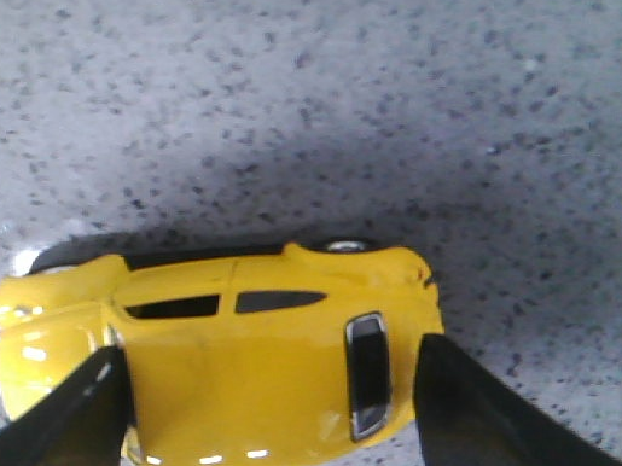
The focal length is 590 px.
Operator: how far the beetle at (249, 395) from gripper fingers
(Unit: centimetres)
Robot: around 1.0 centimetres
